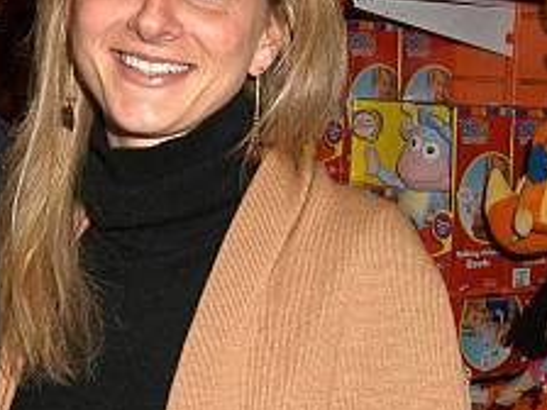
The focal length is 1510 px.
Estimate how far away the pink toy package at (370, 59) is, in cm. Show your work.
Opposite edges: (373, 20), (372, 100)
Physical size ≈ 13.1 cm
Size in pixels = √((373 - 372)² + (100 - 20)²) = 80 px
Depth = focal length × physical size / size in pixels = 1510 × 13.1 / 80 = 247.3 cm
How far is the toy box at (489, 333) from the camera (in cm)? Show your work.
Opposite edges: (487, 296), (487, 378)
Physical size ≈ 12.8 cm
Size in pixels = 378 - 296 = 82 px
Depth = focal length × physical size / size in pixels = 1510 × 12.8 / 82 = 235.7 cm
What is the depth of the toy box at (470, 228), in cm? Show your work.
Opposite edges: (484, 108), (476, 292)
Physical size ≈ 28.8 cm
Size in pixels = √((484 - 476)² + (292 - 108)²) = 184 px
Depth = focal length × physical size / size in pixels = 1510 × 28.8 / 184 = 236.3 cm
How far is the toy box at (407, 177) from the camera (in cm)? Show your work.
Opposite edges: (437, 104), (437, 260)
Physical size ≈ 24.1 cm
Size in pixels = 260 - 104 = 156 px
Depth = focal length × physical size / size in pixels = 1510 × 24.1 / 156 = 233.3 cm
